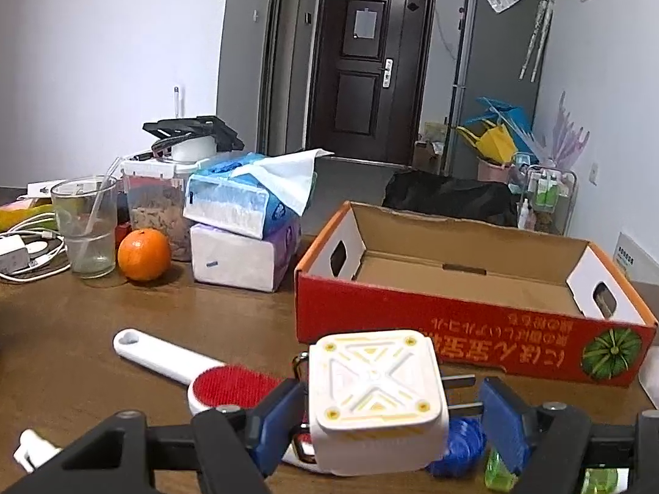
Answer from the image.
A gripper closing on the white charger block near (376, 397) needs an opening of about four centimetres.
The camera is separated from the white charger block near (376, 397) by thirteen centimetres.
